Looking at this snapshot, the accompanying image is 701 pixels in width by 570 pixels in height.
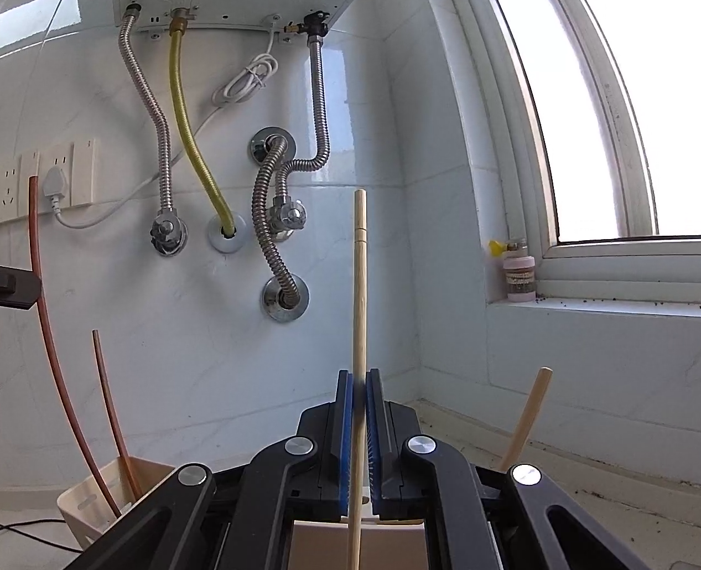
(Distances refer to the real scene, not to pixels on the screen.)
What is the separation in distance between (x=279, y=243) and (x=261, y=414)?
236mm

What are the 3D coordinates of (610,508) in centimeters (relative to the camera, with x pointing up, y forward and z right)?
(-23.9, 22.4, 28.2)

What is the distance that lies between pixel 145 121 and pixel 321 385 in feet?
1.47

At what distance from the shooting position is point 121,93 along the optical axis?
1.078 feet

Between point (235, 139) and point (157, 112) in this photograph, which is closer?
point (157, 112)

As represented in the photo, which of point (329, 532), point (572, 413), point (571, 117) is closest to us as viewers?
point (329, 532)

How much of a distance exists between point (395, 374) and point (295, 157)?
0.37m

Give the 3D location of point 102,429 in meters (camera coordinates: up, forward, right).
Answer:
(-0.186, 0.327, -0.327)

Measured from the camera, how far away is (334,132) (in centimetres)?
48.3

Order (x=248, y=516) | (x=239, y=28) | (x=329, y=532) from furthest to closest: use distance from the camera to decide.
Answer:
(x=239, y=28) > (x=329, y=532) > (x=248, y=516)

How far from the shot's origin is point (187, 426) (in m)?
0.39

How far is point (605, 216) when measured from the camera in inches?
13.64

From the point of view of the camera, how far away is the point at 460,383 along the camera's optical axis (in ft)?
1.58

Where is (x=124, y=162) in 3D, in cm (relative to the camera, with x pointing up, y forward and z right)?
(15.8, 34.2, -28.8)

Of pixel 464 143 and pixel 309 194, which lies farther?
pixel 309 194

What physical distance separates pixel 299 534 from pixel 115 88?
52.7 centimetres

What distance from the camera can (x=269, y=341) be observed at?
1.452 feet

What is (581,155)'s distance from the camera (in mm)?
359

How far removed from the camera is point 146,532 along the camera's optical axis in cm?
4.6

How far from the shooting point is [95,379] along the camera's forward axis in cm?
32.9

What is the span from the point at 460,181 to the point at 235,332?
1.189 ft

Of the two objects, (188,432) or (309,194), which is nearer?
(188,432)

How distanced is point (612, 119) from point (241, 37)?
542 mm
